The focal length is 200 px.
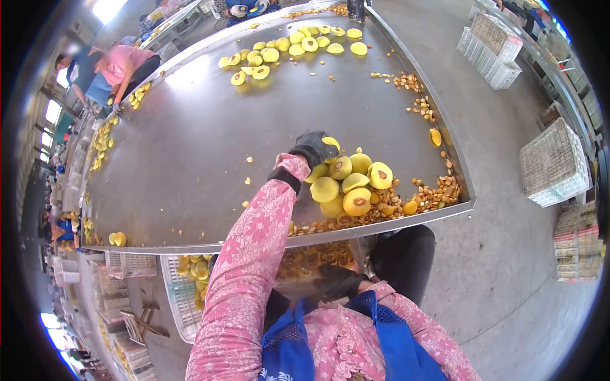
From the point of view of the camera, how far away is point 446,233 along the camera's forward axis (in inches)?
28.76

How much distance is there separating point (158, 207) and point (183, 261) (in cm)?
33.4

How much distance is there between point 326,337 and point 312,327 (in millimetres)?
58

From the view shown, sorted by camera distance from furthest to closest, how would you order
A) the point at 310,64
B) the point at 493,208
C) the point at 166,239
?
the point at 493,208 > the point at 310,64 > the point at 166,239

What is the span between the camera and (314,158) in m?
0.367

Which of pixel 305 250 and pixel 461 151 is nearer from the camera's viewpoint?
pixel 461 151

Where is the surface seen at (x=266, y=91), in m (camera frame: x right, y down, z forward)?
(-0.154, -0.344, 0.562)

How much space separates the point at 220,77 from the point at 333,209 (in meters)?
0.710

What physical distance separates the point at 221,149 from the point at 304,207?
1.007 ft

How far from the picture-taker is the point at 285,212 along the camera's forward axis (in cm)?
32.9

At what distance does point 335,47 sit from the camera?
560 mm

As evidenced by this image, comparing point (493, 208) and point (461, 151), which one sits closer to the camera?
point (461, 151)

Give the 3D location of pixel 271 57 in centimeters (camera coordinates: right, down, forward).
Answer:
(-15.8, -50.8, 57.5)

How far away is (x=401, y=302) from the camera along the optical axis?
33.5 cm

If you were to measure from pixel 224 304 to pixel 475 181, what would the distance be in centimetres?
109.0

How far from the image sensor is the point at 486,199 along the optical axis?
2.357 feet

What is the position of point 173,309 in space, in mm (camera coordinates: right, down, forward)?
(-617, 503, 580)

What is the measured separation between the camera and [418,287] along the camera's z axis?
35.4cm

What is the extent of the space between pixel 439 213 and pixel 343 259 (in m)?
0.438

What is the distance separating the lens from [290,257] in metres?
0.760

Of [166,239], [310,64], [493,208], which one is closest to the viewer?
[166,239]

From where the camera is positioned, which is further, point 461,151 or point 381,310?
point 461,151

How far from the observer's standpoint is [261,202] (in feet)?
0.991
